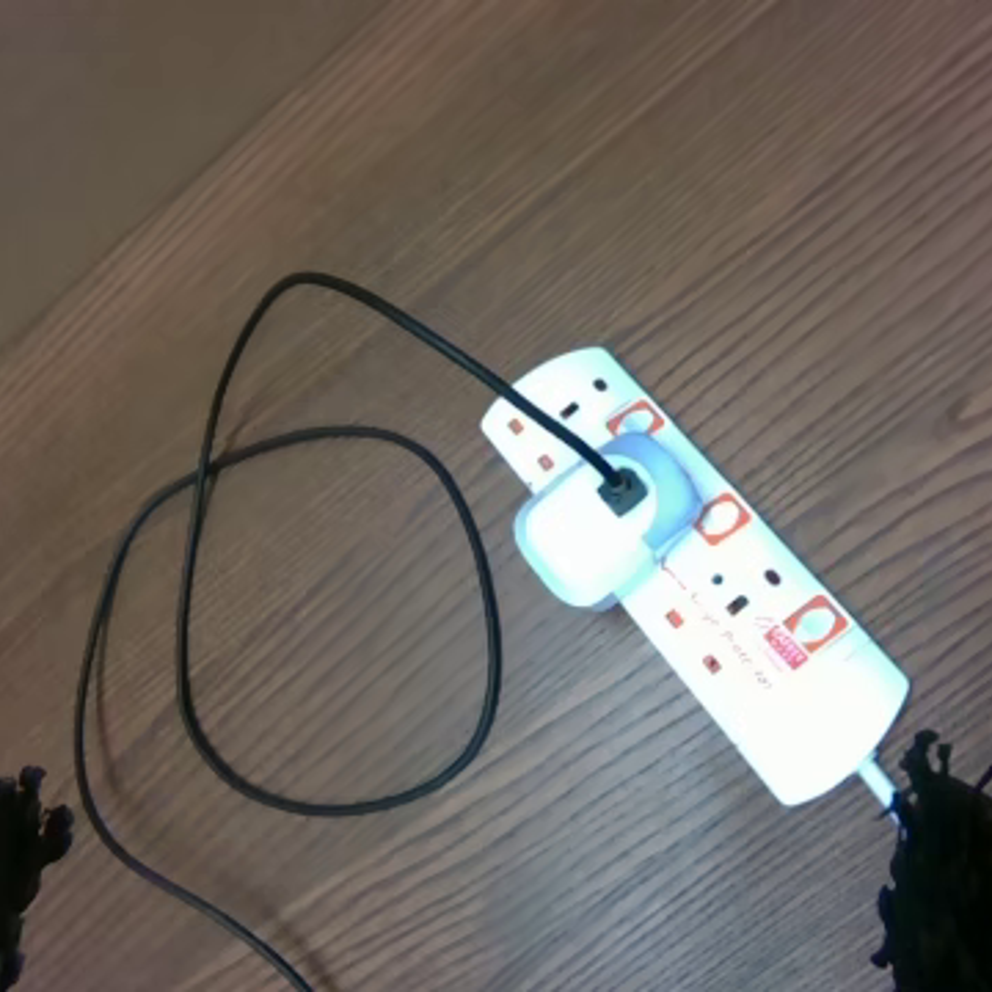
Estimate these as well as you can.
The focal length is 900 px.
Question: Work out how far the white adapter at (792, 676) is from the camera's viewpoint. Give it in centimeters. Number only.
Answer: 33.7

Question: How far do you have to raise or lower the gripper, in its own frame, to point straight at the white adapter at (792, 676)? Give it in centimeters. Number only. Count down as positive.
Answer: 13.2

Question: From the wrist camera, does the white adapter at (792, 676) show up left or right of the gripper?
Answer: right

